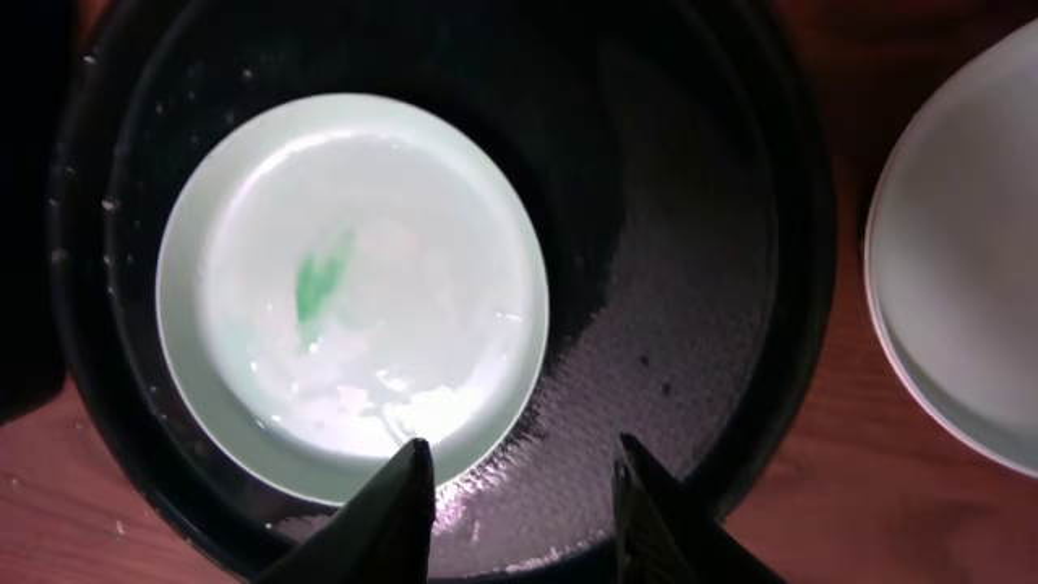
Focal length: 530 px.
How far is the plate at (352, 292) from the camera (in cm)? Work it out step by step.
Physical size ≈ 19.2 cm
Edge pixels: (159, 335), (542, 256)
Apparent size = √((542 - 159)² + (335 - 256)²) = 391 px
Distance = focal length · physical size / apparent size = 530 · 19.2 / 391 = 26.0 cm
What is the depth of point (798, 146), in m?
0.218
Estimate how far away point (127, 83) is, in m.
0.256
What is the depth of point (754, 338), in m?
0.228
